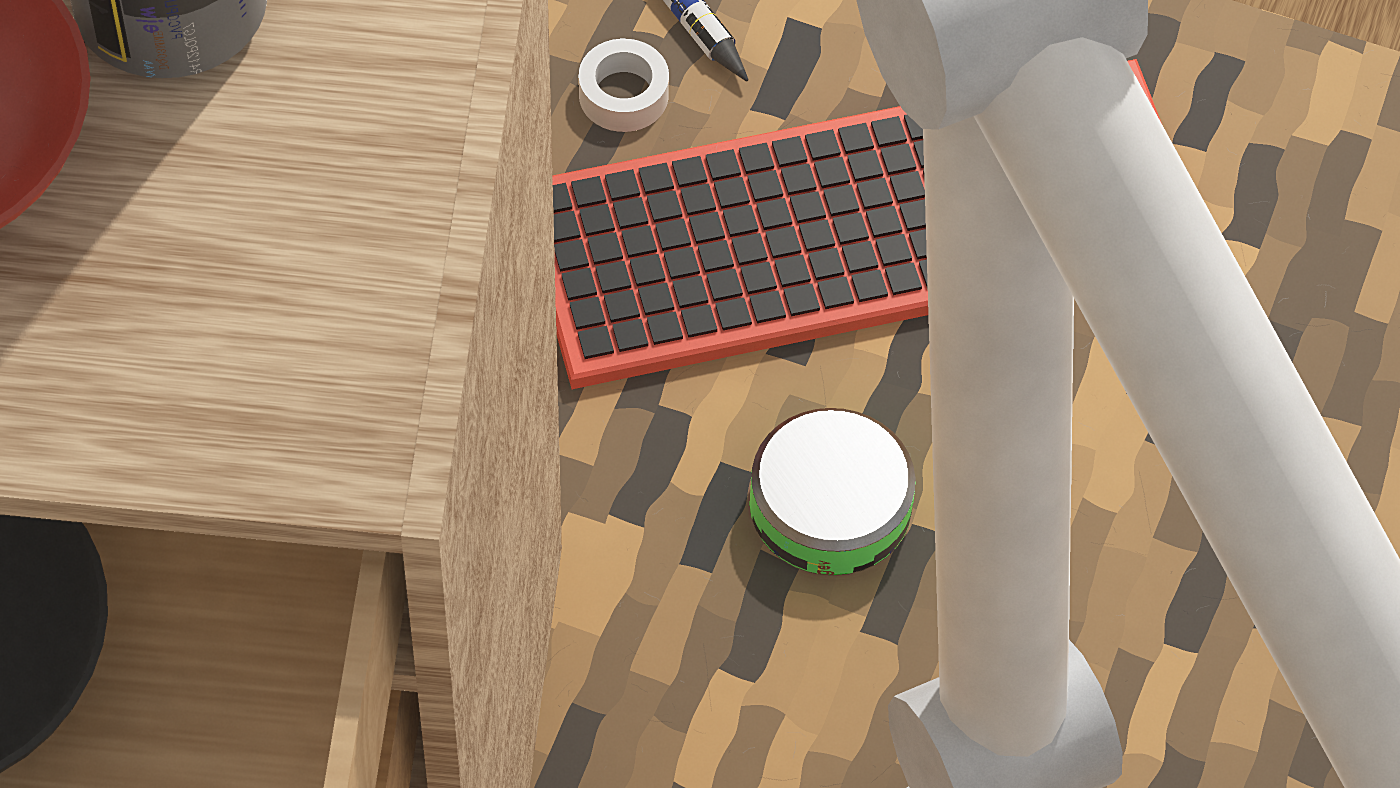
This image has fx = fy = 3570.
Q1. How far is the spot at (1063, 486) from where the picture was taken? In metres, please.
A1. 1.47m

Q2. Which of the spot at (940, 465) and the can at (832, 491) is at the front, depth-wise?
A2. the spot at (940, 465)

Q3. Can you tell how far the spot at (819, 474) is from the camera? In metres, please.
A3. 1.84m

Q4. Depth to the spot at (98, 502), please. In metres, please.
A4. 1.23m

